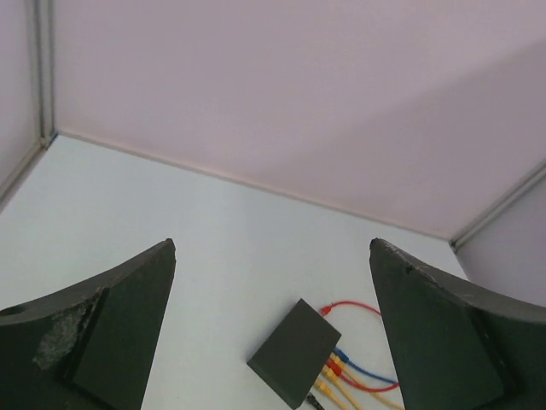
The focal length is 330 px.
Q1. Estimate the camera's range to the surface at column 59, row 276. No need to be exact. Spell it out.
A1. fifty centimetres

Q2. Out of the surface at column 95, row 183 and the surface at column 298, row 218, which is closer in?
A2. the surface at column 95, row 183

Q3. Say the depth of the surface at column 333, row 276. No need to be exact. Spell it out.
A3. seventy-three centimetres

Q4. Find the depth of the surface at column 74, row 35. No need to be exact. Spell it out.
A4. fifty-nine centimetres

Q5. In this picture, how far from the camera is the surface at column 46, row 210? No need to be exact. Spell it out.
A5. fifty-six centimetres

